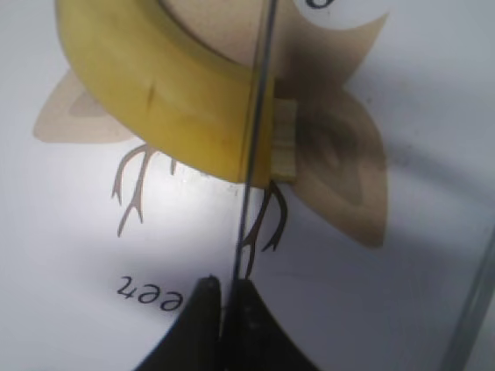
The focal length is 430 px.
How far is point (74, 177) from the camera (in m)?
0.16
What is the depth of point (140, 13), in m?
0.13
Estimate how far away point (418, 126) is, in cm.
15.3
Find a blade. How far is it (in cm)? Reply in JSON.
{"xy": [251, 175], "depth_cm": 13.9}
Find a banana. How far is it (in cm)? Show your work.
Pixel: (171, 96)
Endpoints: (124, 125), (189, 37)
Size in the image = √((189 − 124)² + (125 − 37)²) = 109 px
Physical size ≈ 3.4 cm
Distance from the camera = focal length × physical size / size in the image = 430 × 3.4 / 109 = 13.4 cm
